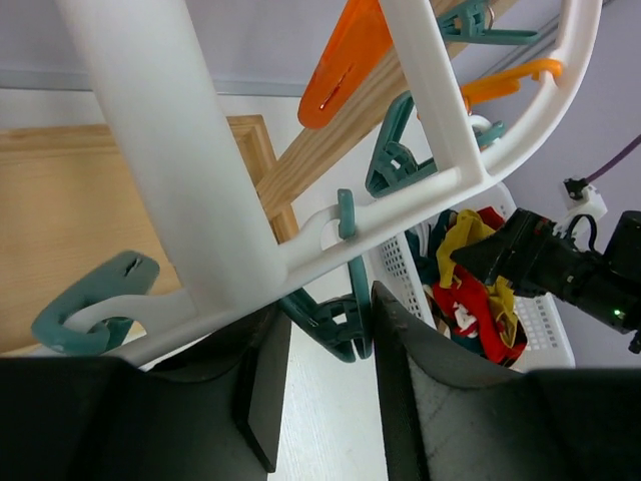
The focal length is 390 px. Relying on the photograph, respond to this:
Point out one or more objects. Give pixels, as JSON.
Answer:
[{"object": "dangling teal clip", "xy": [336, 321]}]

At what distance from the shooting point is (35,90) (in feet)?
1.534

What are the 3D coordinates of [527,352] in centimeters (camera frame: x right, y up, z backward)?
(34.3, -18.9, -66.0)

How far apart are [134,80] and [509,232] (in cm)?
45.1

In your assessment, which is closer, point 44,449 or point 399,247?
point 44,449

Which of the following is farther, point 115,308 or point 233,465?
point 115,308

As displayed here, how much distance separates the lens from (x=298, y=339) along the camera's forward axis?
0.531 meters

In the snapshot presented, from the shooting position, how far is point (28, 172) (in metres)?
0.432

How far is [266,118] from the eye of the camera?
0.606 meters

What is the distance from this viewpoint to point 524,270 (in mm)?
450

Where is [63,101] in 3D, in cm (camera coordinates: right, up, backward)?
(-32.4, 17.2, -47.8)

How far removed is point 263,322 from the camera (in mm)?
103

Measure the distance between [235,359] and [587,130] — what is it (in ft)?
2.677

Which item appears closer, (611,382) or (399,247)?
(611,382)

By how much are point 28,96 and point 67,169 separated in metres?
0.105

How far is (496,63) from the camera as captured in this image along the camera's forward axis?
786 millimetres

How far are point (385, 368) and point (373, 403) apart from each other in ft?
1.603

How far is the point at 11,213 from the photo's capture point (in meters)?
0.415
